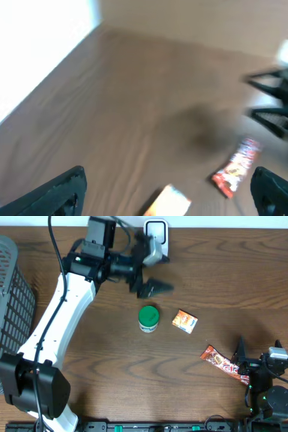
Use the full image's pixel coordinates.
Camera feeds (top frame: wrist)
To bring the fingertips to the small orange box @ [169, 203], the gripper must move 0.4 centimeters to the right, 23.4 centimeters down and 16.6 centimeters forward.
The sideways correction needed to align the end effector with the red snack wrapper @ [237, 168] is 16.1 centimeters to the right.
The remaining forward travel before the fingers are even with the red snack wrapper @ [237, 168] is 26.8 centimeters.
